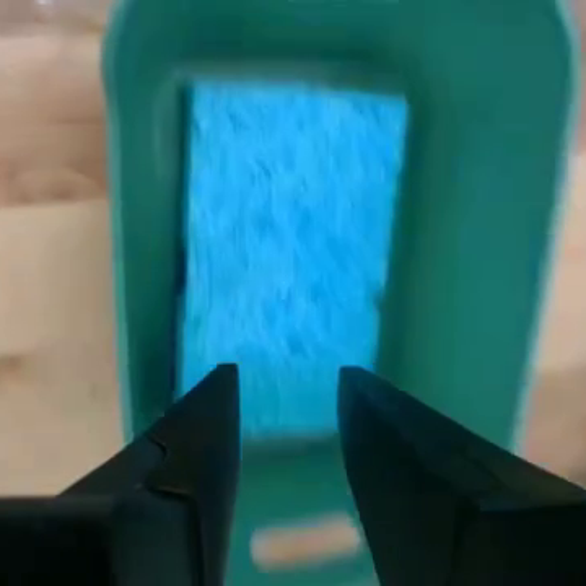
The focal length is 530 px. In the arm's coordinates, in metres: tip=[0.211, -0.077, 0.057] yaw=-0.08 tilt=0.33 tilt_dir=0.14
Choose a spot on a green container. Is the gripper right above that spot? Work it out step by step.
Green container: pixel (476, 56)
Where the gripper would land: (227, 319)
Error right in the picture ≈ 0.056 m
Error up in the picture ≈ 0.070 m
Picture right, in the arm's axes = (cos(yaw), sin(yaw)) = (cos(-0.08), sin(-0.08)) = (0.997, -0.080)
Picture up, in the arm's axes = (-sin(yaw), cos(yaw)) = (0.080, 0.997)
Move = error right × picture right + error up × picture up = 0.056 × (0.997, -0.080) + 0.070 × (0.080, 0.997) = (0.061, 0.065) m
Target = tip + move = (0.211, -0.077) + (0.061, 0.065) = (0.272, -0.012) m
Length of the move = √(0.061² + 0.065²) = 0.089 m
Lined up (within 0.02 m)? 0.089 ≥ 0.02, so no
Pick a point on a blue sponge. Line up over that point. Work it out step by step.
Blue sponge: pixel (295, 144)
Where the gripper would land: (227, 319)
Error right in the picture ≈ 0.019 m
Error up in the picture ≈ 0.049 m
Picture right, in the arm's axes = (cos(yaw), sin(yaw)) = (cos(-0.08), sin(-0.08)) = (0.997, -0.080)
Picture up, in the arm's axes = (-sin(yaw), cos(yaw)) = (0.080, 0.997)
Move = error right × picture right + error up × picture up = 0.019 × (0.997, -0.080) + 0.049 × (0.080, 0.997) = (0.023, 0.047) m
Target = tip + move = (0.211, -0.077) + (0.023, 0.047) = (0.234, -0.030) m
Length of the move = √(0.023² + 0.047²) = 0.052 m
Already lined up (within 0.02 m)? 0.052 ≥ 0.02, so no
